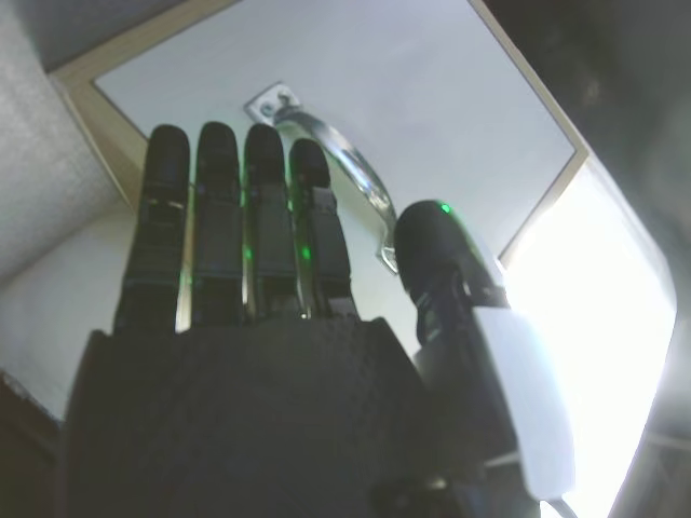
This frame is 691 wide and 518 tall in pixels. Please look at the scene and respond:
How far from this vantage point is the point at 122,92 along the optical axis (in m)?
0.176

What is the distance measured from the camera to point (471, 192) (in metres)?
0.253

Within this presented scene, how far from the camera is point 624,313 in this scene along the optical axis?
22.44 inches

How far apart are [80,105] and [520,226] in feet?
0.966

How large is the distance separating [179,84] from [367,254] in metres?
0.144

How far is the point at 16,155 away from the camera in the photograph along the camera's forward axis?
0.624ft

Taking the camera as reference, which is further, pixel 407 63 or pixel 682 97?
pixel 682 97

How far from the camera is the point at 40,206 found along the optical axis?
24.3cm

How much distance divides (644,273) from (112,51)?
2.628 ft

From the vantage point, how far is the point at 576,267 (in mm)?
538

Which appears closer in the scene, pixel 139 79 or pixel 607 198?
pixel 139 79

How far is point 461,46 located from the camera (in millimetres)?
265

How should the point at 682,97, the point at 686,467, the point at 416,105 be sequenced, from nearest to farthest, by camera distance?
the point at 416,105
the point at 682,97
the point at 686,467

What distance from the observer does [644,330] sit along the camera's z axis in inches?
22.99

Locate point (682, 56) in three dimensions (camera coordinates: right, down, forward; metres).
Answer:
(0.578, -0.382, 0.546)

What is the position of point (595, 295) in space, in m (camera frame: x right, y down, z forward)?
(0.405, 0.028, 0.548)

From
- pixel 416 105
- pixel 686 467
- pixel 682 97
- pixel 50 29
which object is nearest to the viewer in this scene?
pixel 50 29

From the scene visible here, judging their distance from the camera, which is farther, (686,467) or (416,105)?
(686,467)

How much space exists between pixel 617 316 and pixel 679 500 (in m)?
2.024

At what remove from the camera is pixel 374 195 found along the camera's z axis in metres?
0.196

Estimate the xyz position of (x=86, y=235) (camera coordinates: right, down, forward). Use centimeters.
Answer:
(-24.5, -4.0, 31.5)

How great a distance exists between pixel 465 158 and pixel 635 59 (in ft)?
2.069

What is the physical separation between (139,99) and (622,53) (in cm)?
80.9
